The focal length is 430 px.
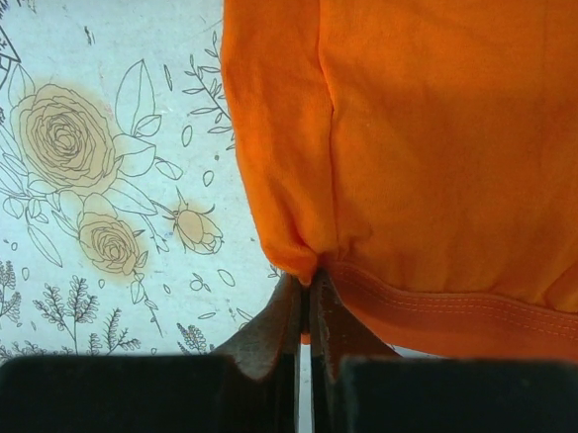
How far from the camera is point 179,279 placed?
0.558 ft

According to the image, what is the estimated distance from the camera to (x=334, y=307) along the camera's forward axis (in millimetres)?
104

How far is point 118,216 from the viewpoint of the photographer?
0.165 m

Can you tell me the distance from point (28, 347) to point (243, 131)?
163mm

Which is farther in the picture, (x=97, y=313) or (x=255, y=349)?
(x=97, y=313)

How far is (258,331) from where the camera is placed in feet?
0.295

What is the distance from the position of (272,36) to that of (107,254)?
0.356 feet

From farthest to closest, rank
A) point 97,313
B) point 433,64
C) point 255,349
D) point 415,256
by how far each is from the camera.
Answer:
1. point 97,313
2. point 415,256
3. point 433,64
4. point 255,349

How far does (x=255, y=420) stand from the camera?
4.6 centimetres

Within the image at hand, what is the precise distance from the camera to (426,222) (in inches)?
5.16

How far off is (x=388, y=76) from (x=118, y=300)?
13.9 centimetres

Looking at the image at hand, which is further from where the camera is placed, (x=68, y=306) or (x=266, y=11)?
(x=68, y=306)

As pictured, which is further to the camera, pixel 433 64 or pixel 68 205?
pixel 68 205

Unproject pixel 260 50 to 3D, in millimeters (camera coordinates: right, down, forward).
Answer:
(-8, -46, 121)

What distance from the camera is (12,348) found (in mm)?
212

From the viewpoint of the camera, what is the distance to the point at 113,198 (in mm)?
162

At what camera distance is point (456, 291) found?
139mm

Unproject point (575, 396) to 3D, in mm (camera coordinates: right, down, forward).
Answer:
(21, 13, 30)

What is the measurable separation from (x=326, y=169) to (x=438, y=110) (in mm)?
37

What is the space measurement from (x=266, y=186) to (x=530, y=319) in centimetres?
9.5

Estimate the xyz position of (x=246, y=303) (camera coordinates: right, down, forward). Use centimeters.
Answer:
(-1.6, 3.4, 16.7)

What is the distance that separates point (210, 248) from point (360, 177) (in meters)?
0.064

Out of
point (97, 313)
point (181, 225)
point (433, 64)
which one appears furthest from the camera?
point (97, 313)
